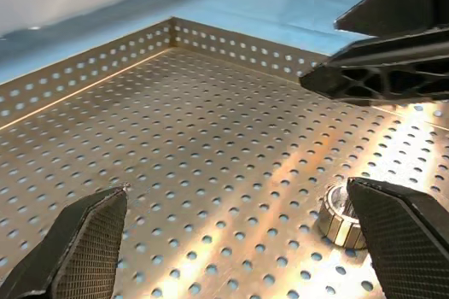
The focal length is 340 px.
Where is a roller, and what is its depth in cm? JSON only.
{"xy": [340, 216], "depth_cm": 20.3}
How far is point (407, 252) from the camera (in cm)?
7.5
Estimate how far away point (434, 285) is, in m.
0.07
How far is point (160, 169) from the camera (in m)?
0.27
